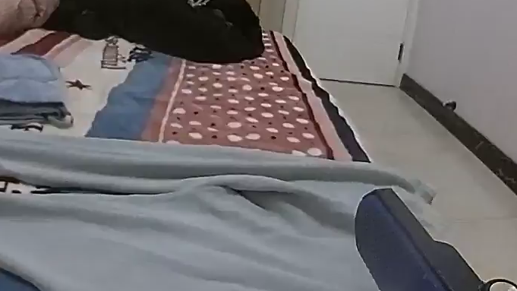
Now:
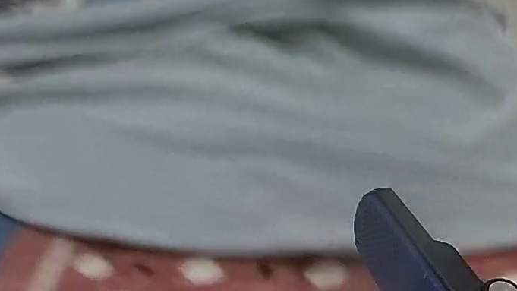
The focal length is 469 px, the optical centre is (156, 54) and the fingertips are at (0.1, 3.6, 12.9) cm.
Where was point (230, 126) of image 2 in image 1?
[223, 261]
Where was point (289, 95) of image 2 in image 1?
[266, 244]
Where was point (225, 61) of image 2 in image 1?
[219, 213]
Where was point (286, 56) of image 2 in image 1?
[265, 214]
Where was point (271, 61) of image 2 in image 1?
[254, 218]
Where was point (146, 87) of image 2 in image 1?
[157, 223]
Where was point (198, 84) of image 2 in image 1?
[199, 228]
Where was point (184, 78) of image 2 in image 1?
[188, 222]
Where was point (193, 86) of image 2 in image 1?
[195, 228]
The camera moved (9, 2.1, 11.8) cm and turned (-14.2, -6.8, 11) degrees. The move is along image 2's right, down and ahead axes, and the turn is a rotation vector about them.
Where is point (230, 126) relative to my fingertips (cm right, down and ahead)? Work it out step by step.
Same point in image 1: (223, 261)
Lens distortion: too large to triangulate
Depth ~ 31.4 cm
Right of the camera ~ 5.1 cm
Down from the camera ~ 4.9 cm
From the fingertips = (right, down, depth) - fingertips = (5.1, 4.9, 31.4) - (0.1, 3.6, 12.9) = (5.0, 1.3, 18.5) cm
Is that point where the fingertips would close? no
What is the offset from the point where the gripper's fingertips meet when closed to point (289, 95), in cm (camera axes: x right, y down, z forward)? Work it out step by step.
Same point in image 1: (266, 244)
Lens distortion: too large to triangulate
Depth ~ 32.9 cm
Right of the camera ~ 9.7 cm
Down from the camera ~ 3.0 cm
From the fingertips = (right, down, depth) - fingertips = (9.7, 3.0, 32.9) - (0.1, 3.6, 12.9) = (9.6, -0.6, 20.0) cm
Is that point where the fingertips would close? no
